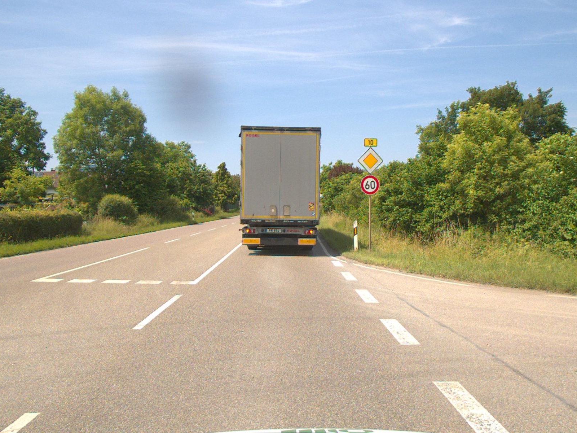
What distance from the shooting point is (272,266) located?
49.8 ft

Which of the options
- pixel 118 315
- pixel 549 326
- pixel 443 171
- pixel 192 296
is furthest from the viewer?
pixel 443 171

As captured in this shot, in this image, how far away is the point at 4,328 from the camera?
24.0 feet

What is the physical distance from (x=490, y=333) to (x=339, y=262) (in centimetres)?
952

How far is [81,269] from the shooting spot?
14331 mm

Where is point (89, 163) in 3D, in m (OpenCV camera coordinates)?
(-15.88, -3.99, 46.72)

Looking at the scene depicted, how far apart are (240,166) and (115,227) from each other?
69.5 feet

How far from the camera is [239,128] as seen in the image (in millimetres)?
18044

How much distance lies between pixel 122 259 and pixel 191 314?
902 centimetres

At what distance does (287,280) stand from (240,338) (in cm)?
542

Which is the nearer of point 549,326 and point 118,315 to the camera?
point 549,326

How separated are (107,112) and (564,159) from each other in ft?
124

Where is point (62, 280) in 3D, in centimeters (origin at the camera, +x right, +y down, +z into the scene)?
(-471, 127, 1223)

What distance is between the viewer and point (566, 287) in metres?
10.8

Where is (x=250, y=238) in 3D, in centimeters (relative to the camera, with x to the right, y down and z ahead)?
(-118, 66, 1821)

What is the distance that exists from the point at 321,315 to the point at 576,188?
13.1 meters

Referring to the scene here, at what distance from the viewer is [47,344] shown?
6.66 metres

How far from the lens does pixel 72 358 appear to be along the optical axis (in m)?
6.01

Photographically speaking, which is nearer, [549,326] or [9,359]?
[9,359]

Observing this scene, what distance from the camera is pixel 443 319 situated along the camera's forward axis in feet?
26.9

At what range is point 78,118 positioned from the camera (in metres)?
47.0

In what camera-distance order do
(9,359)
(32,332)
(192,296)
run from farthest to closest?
(192,296)
(32,332)
(9,359)

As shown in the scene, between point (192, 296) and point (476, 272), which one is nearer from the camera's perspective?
point (192, 296)
